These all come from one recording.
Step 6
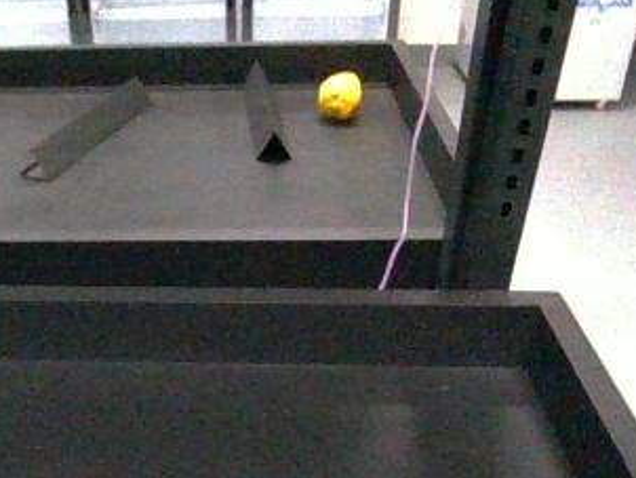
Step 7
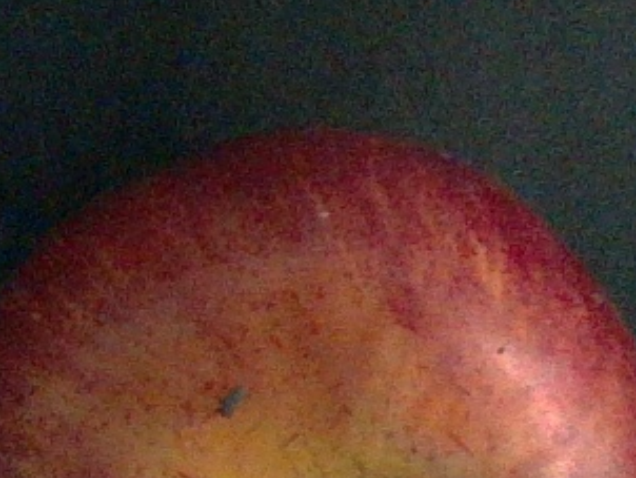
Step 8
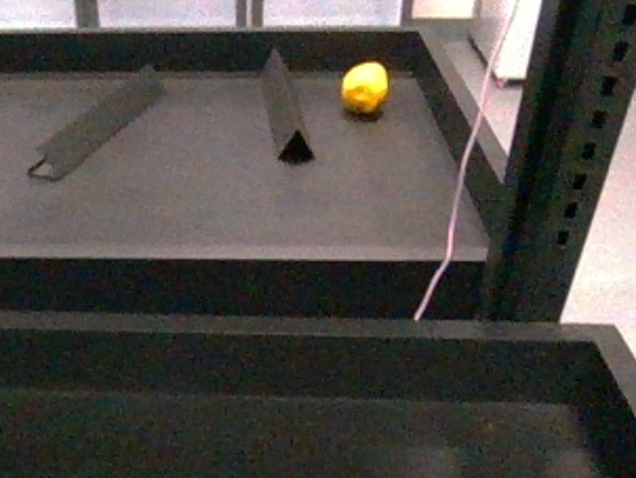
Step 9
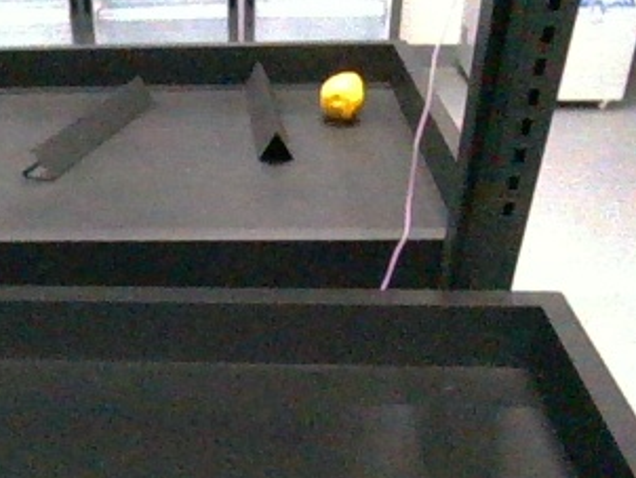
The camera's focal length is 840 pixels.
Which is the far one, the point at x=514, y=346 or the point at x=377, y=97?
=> point at x=377, y=97
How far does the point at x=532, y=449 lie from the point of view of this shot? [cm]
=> 70.6
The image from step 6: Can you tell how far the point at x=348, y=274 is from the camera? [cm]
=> 87.0
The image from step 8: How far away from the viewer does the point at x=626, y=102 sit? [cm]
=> 65.4
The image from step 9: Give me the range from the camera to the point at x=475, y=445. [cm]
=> 70.5
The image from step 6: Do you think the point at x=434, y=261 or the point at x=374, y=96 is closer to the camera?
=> point at x=434, y=261
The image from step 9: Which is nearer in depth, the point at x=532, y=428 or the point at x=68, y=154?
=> point at x=532, y=428
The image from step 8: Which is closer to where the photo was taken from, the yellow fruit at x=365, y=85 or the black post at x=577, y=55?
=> black post
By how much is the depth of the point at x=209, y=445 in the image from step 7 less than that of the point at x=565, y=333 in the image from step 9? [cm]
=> 69.5
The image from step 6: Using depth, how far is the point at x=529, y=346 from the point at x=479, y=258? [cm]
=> 9.4
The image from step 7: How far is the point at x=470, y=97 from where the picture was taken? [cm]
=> 12.4
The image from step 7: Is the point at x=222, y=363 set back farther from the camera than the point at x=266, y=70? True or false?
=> False.
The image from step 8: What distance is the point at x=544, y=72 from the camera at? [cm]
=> 66.8
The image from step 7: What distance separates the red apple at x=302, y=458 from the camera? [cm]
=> 6.4
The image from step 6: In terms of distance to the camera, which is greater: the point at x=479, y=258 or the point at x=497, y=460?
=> point at x=479, y=258
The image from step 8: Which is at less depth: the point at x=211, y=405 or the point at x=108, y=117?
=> point at x=211, y=405
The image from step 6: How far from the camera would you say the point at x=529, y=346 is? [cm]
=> 79.9
